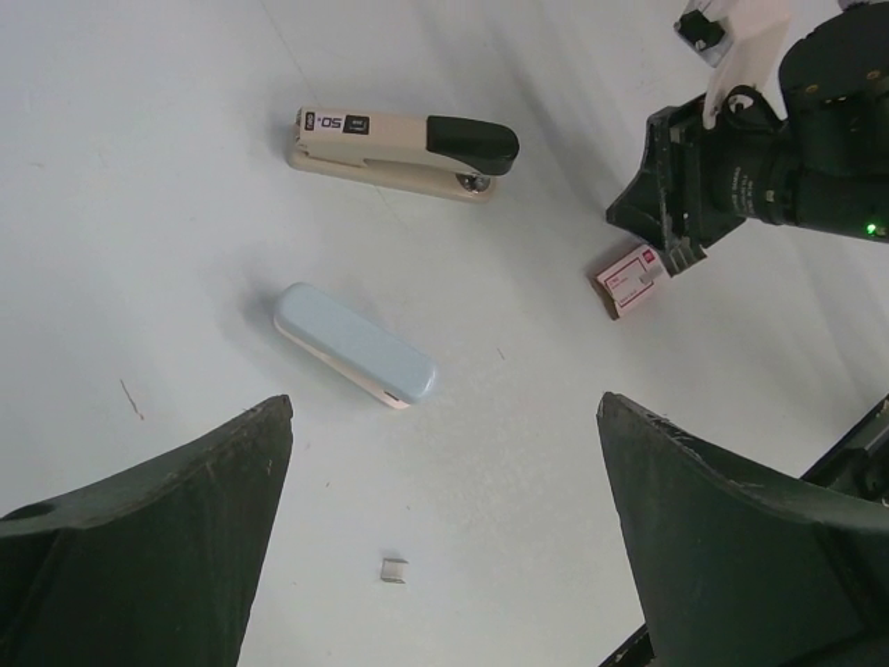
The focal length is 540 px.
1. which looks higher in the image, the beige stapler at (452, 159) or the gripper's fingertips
The beige stapler at (452, 159).
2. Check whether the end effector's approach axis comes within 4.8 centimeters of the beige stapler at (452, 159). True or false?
False.
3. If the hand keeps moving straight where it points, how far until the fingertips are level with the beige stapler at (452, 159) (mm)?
238 millimeters.
